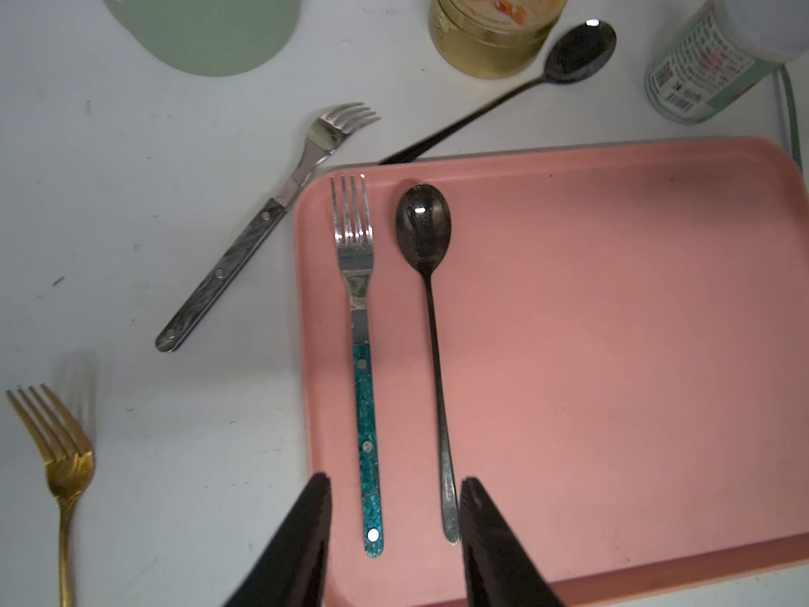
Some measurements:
Prompt: What would it take, sideways and vertically, for the arm to point at the grey-handled fork near (255, 231) in mm?
Response: Left by 94 mm, up by 22 mm

Prompt: The white-capped bottle near (723, 57) within 700 mm of the fingers' ends? Yes or no?
Response: Yes

Prompt: To center the gripper on the long black spoon near (581, 50), go left or right?
Response: Right

Prompt: How far does the gold fork near (68, 468) sit to either side of the jaws in mm?
Response: Left by 197 mm

